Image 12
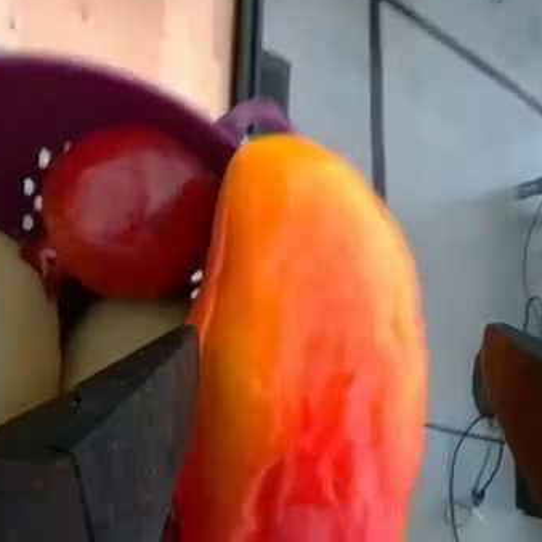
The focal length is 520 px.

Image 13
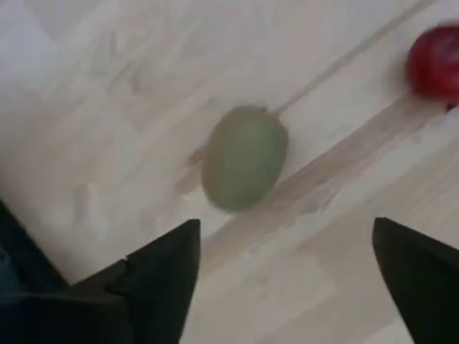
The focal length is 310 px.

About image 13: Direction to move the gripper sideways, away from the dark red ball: left.
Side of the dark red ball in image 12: left.
